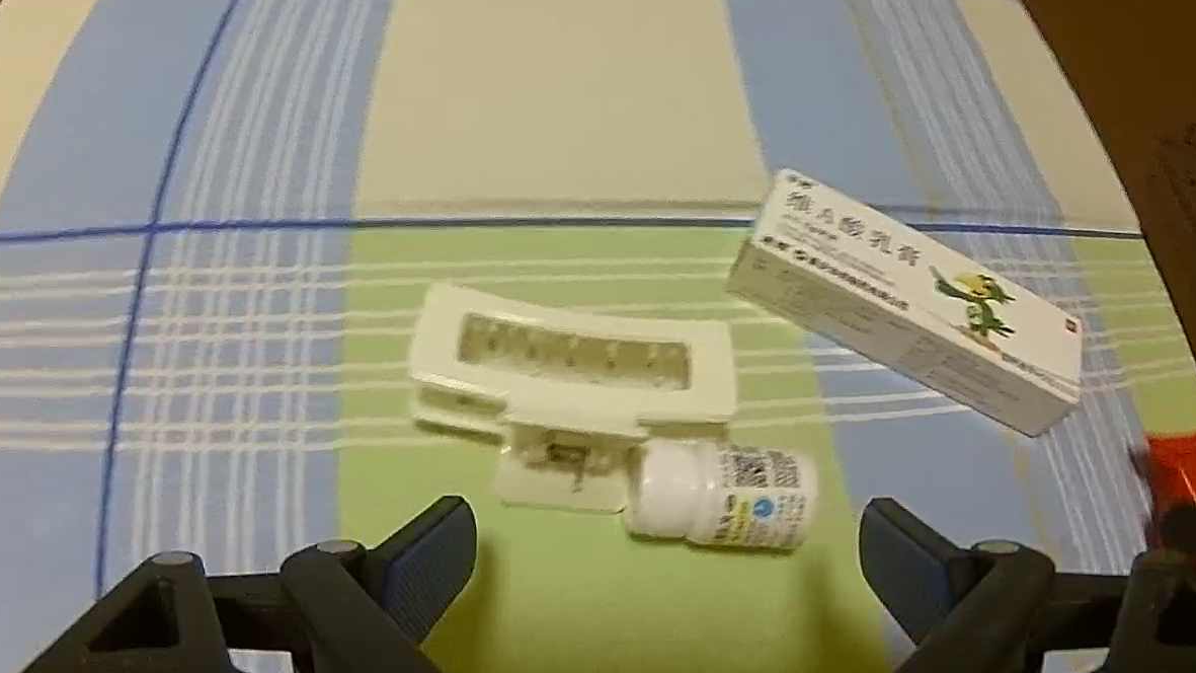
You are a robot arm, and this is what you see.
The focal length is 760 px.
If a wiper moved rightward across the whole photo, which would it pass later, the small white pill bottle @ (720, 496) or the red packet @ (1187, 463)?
The red packet.
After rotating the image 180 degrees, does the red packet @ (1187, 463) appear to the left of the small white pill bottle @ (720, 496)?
Yes.
